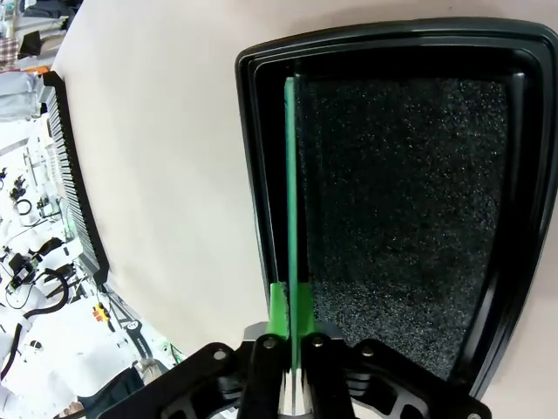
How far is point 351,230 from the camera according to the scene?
0.153m

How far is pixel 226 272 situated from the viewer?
0.274 m

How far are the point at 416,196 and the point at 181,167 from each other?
0.205 metres

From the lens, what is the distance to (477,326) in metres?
0.117

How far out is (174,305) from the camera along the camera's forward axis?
41.1cm

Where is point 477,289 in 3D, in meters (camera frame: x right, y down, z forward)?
(0.085, 0.031, 0.115)

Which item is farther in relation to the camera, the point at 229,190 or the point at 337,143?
the point at 229,190

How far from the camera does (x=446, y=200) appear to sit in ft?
0.376

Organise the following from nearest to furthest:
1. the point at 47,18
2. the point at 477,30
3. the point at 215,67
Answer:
the point at 477,30, the point at 215,67, the point at 47,18

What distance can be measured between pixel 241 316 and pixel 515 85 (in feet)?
0.904

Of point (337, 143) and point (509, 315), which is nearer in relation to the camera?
point (509, 315)

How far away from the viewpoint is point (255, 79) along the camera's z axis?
0.454ft

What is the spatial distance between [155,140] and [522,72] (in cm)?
29.2

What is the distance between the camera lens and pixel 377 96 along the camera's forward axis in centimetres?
12.1

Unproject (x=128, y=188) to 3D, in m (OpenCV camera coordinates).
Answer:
(-0.200, -0.037, 0.384)

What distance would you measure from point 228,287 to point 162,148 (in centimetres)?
14.4

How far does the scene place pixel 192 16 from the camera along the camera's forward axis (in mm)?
188

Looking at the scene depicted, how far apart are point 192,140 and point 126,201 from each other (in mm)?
225

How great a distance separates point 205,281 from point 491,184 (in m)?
0.275

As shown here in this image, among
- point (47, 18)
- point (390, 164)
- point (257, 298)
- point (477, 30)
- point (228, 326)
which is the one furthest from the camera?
point (47, 18)

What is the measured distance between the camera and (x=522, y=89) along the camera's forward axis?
0.079m

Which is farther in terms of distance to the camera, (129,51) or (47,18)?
(47,18)
